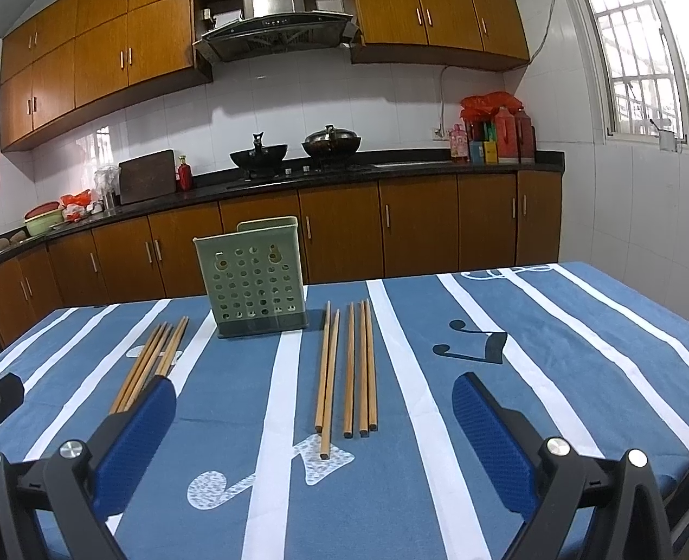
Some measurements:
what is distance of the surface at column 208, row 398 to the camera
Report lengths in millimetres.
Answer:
313 millimetres, roughly.
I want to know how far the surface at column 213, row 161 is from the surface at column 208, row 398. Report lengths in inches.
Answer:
~76.2 inches
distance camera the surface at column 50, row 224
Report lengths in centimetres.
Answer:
The camera is 156.0 centimetres from the surface at column 50, row 224.
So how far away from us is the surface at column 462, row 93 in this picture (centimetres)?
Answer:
It's about 194.7 centimetres away.
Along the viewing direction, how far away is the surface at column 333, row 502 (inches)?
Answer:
I'd estimate 7.8 inches.
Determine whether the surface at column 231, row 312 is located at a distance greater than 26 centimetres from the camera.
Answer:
Yes.
